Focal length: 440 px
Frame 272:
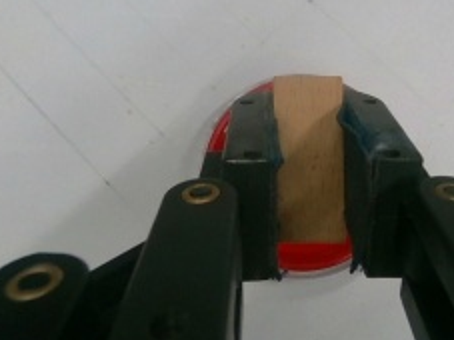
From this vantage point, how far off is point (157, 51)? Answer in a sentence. Point (157, 51) sits 20 centimetres from the camera.
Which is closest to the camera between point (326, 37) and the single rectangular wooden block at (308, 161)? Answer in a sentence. Between point (326, 37) and the single rectangular wooden block at (308, 161), the one that comes first in depth is the single rectangular wooden block at (308, 161).
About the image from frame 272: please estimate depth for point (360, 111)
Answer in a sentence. Relative to the camera, point (360, 111) sits at a depth of 10 centimetres.
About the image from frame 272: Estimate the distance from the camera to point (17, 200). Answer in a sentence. Point (17, 200) is at a depth of 19 centimetres.
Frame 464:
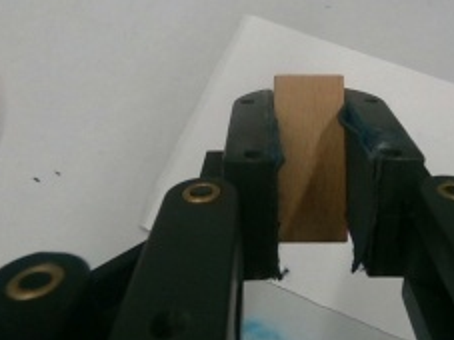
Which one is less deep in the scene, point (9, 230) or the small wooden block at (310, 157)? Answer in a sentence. Weighing point (9, 230) against the small wooden block at (310, 157) for camera distance, the nearer is the small wooden block at (310, 157).
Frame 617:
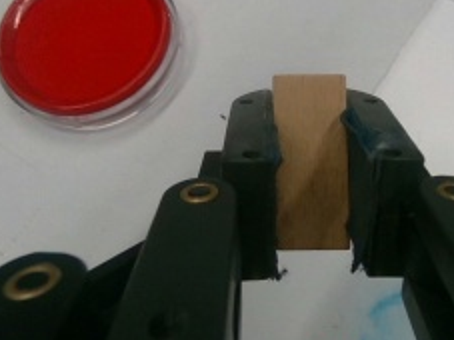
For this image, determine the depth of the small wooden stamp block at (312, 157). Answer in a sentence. The camera is separated from the small wooden stamp block at (312, 157) by 10 centimetres.
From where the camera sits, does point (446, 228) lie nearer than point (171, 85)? yes
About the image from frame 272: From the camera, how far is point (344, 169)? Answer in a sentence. The camera depth at point (344, 169) is 10 centimetres.
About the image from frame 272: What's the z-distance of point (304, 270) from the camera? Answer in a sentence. The range from the camera to point (304, 270) is 16 centimetres.
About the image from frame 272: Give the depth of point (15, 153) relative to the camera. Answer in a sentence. Relative to the camera, point (15, 153) sits at a depth of 20 centimetres.
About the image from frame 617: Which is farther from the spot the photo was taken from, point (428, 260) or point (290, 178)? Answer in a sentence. Between point (428, 260) and point (290, 178), the object deeper in the scene is point (290, 178).
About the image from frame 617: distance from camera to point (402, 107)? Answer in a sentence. The depth of point (402, 107) is 17 centimetres.
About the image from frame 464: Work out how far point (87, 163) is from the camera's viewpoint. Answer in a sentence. From the lens, point (87, 163) is about 19 centimetres away.
